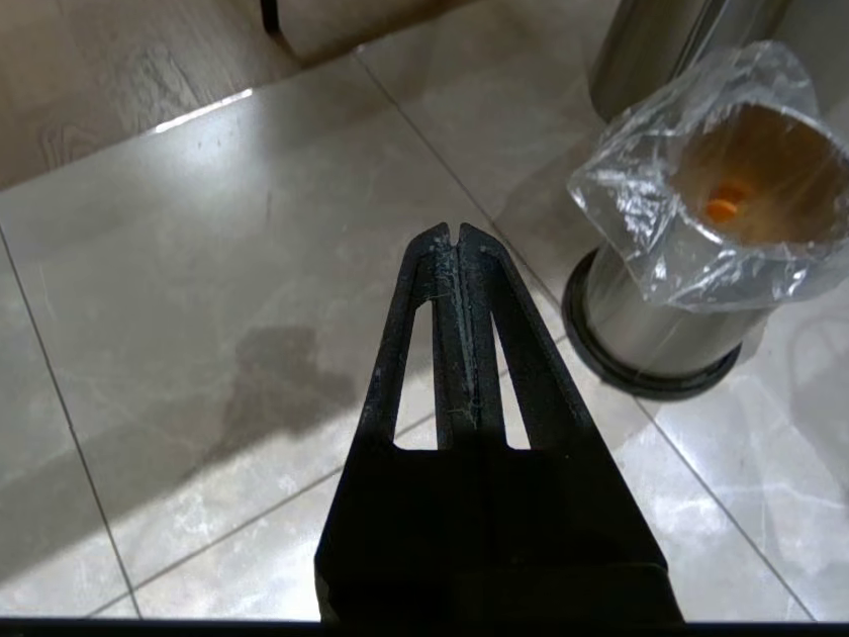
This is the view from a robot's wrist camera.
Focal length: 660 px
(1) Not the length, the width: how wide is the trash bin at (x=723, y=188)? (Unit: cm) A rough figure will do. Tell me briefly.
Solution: Something like 21 cm.
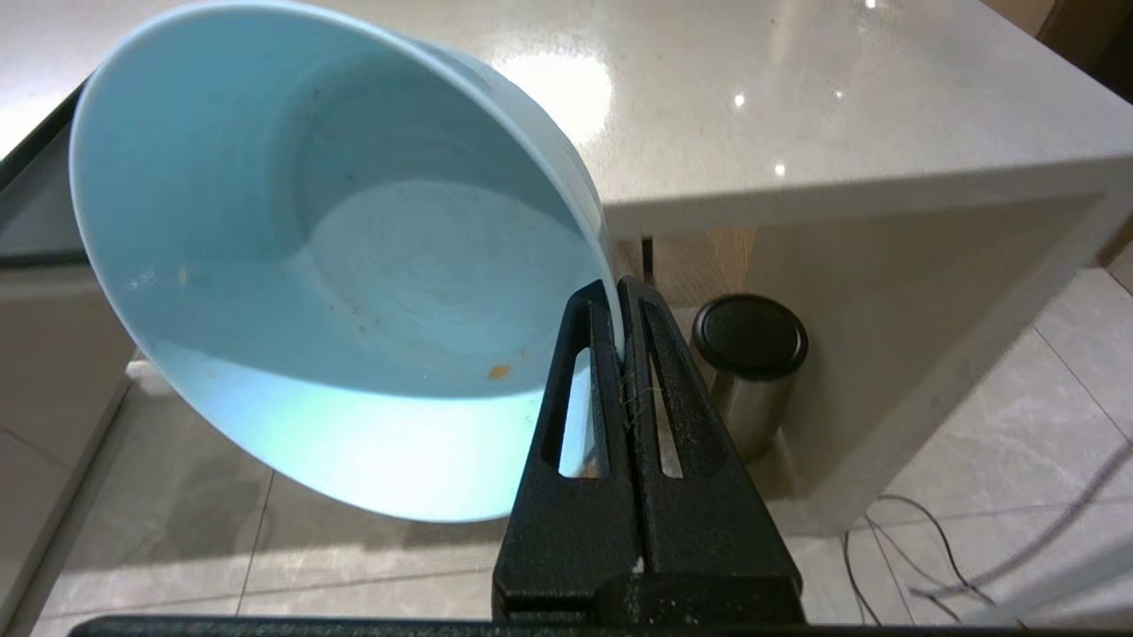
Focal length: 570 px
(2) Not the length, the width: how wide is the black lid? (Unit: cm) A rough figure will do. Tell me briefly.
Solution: Something like 20 cm.
